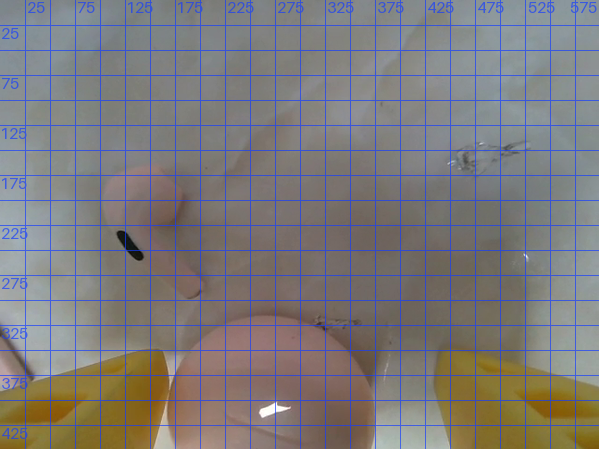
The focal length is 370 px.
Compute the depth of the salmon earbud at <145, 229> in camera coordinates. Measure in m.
0.079

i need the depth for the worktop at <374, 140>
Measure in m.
0.079

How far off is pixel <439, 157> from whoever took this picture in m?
0.079

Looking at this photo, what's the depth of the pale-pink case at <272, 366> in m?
0.082

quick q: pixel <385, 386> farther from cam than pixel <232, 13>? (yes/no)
yes

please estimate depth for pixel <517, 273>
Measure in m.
0.084

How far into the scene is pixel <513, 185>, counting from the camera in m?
0.078

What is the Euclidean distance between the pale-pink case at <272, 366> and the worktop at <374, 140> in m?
0.054

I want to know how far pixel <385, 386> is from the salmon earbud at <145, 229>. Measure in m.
0.071

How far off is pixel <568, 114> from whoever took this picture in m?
0.074

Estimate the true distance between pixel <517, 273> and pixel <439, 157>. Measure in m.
0.033

